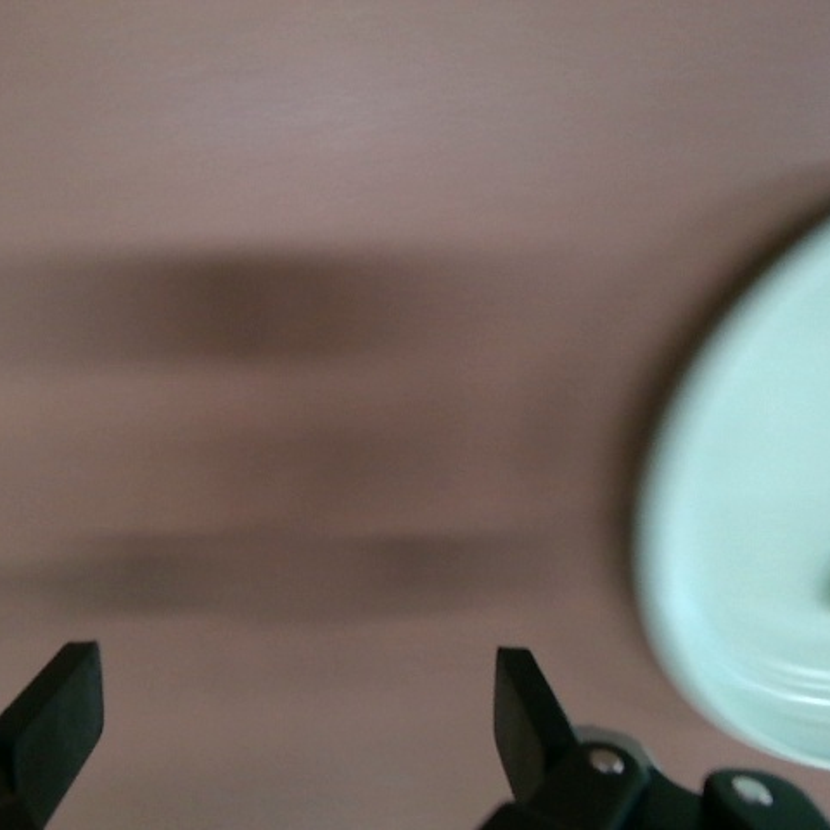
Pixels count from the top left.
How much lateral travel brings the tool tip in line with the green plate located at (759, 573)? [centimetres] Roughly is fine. right: 15
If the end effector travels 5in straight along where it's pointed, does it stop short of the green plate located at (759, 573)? No
